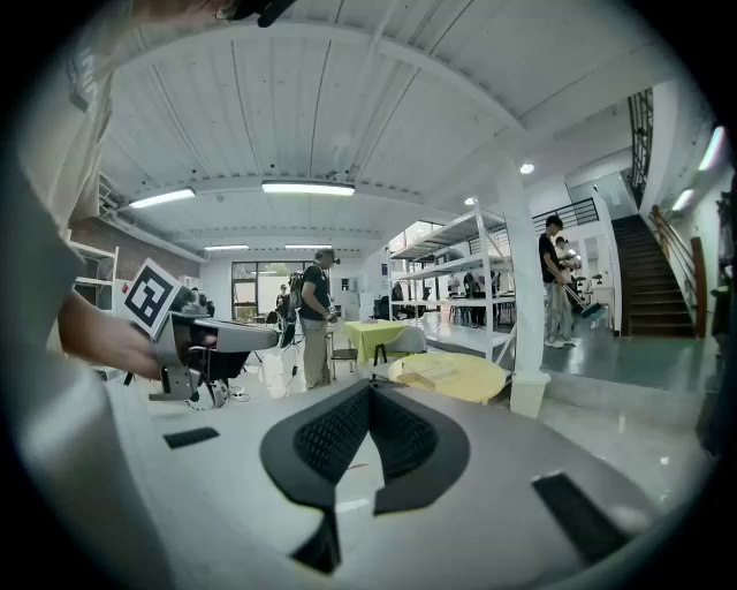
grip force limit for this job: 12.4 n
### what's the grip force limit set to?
the grip force limit is 12.4 n.

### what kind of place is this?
it's a bright indoor workspace with a white ceiling, metal shelving and a staircase.

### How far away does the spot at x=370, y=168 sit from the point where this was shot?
Approx. 2.14 metres

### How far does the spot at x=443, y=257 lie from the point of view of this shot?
Approx. 2.06 metres

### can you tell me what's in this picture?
a fisheye view past dark gripper jaws into a workshop-like room, with people standing around, tables with yellow tops, white shelves, and a hand near a device carrying a black and white square marker.

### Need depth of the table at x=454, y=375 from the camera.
Approx. 0.75 metres

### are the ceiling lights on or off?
they're on

